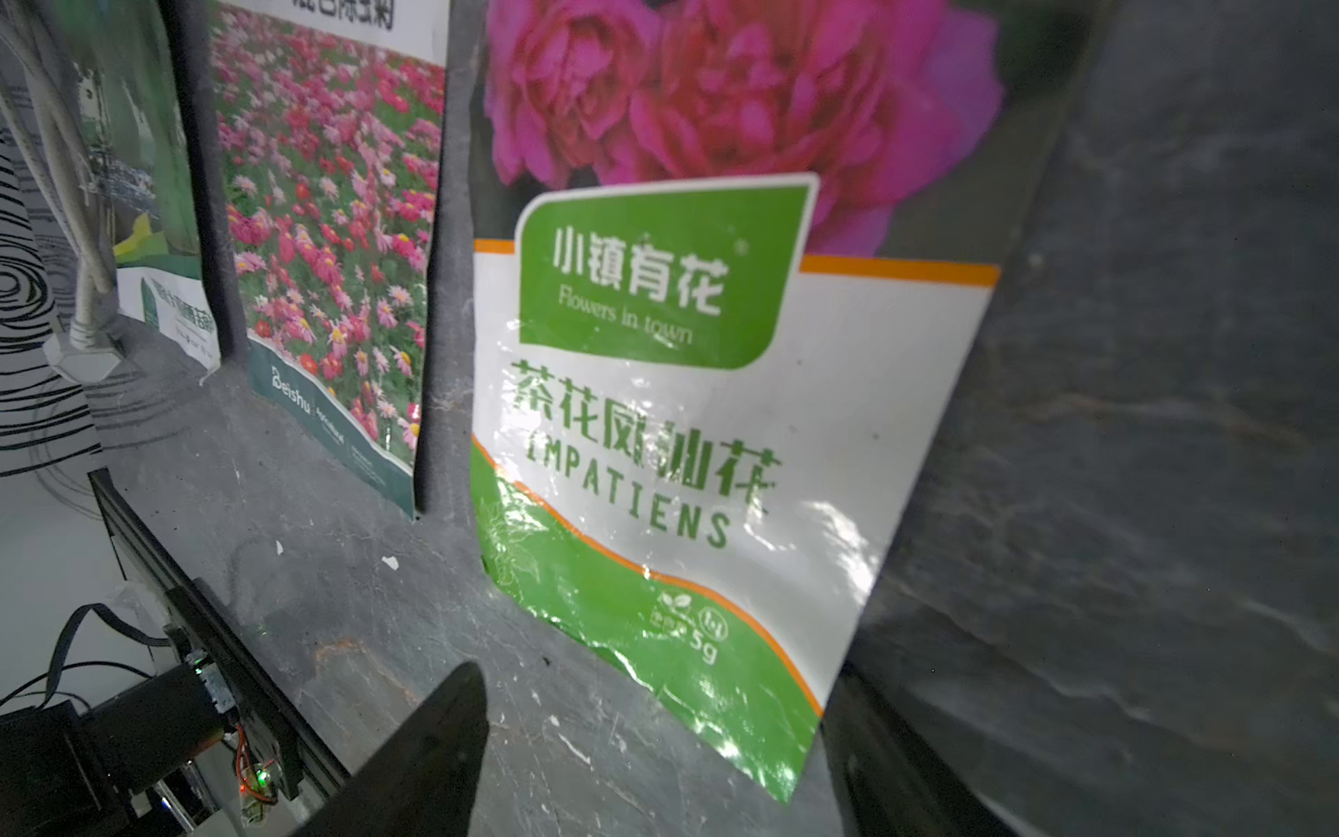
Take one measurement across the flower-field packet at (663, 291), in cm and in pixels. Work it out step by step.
Physical span ≈ 10.2 cm
Endpoints: (474, 217), (945, 403)
Span in the image = √((945 − 474)² + (403 − 217)²) = 506 px
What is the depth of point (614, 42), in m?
0.08
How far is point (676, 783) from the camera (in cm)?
12.9
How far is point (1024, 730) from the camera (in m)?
0.08
